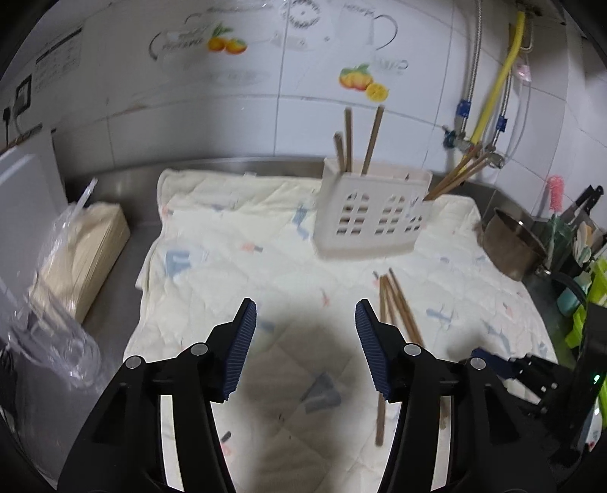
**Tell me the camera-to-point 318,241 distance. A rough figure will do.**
Around 37 cm.

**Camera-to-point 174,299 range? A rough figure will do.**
Depth: 26 cm.

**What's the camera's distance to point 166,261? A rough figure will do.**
I'd say 29 cm.

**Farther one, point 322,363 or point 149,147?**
That's point 149,147.

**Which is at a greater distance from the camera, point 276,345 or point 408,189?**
It would be point 408,189.

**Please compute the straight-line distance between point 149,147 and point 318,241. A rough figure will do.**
They're about 36 cm apart.

